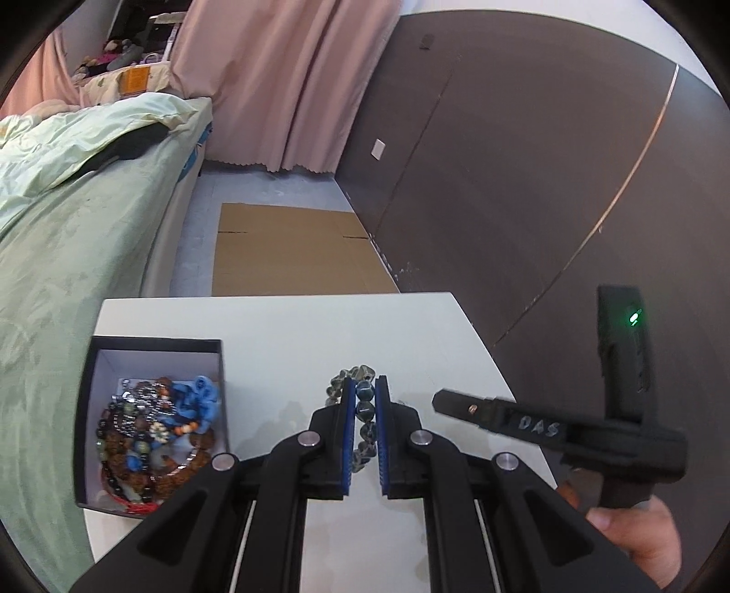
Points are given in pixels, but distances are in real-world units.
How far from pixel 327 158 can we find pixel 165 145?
116.5cm

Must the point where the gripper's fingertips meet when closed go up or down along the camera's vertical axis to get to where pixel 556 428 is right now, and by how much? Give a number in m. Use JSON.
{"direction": "down", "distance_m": 0.021}

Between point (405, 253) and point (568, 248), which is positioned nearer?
point (568, 248)

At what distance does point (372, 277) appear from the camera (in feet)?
3.665

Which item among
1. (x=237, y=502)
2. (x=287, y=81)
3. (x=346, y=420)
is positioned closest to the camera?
(x=237, y=502)

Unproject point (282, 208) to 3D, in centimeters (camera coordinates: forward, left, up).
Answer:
(124.7, 40.2, 49.9)

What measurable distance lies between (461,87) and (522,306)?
78.2 centimetres

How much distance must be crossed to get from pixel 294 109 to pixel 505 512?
1614 millimetres

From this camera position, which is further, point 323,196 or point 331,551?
point 323,196

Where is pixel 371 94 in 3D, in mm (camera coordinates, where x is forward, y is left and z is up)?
(1210, -33, 1208)

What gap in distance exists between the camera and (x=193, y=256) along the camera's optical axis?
862 mm

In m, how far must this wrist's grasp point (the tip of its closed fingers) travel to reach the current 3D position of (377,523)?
0.134

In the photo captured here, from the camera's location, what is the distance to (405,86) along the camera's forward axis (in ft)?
3.163

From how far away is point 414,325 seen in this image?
1.082 feet

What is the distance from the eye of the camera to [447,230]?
86.9 cm

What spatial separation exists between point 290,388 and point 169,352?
0.351 feet

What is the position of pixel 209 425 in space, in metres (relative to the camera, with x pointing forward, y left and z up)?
(0.150, 0.101, -0.073)

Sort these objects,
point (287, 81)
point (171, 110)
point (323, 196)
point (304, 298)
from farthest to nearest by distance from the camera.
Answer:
point (323, 196)
point (287, 81)
point (171, 110)
point (304, 298)

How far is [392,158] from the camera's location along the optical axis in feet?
3.641

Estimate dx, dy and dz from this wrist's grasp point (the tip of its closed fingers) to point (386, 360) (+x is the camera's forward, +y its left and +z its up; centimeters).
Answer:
(15.3, -2.2, -1.4)

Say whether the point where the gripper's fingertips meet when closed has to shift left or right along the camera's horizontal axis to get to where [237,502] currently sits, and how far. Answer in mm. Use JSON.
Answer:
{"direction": "left", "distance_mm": 35}

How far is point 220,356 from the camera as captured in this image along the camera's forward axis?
162 mm

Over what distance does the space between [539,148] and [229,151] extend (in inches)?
57.57

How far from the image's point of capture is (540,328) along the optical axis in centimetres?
59.4

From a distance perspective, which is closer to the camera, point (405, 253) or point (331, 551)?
point (331, 551)

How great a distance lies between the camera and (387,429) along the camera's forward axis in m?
0.083

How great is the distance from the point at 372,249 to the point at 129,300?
1.109m
